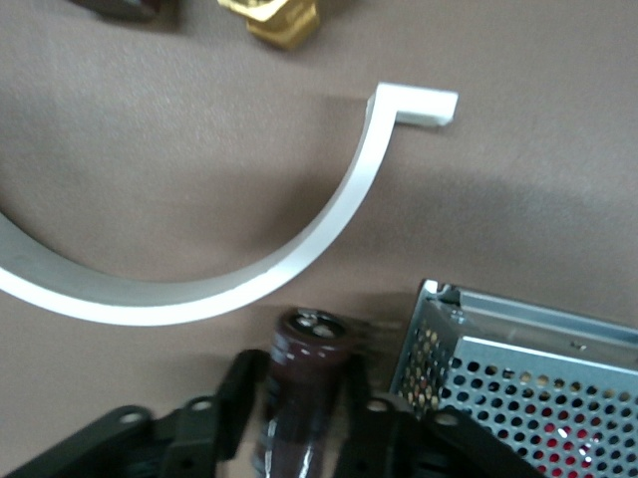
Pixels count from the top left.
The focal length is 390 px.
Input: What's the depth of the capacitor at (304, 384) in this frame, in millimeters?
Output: The depth is 133mm.
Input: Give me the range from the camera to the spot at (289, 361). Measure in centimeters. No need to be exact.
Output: Estimated at 13cm.
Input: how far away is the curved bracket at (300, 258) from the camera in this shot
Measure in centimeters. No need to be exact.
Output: It's about 13cm away.
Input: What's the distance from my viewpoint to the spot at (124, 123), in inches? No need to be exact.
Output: About 5in from the camera.
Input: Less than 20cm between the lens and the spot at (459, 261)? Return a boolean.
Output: true
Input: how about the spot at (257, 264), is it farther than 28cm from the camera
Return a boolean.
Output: false
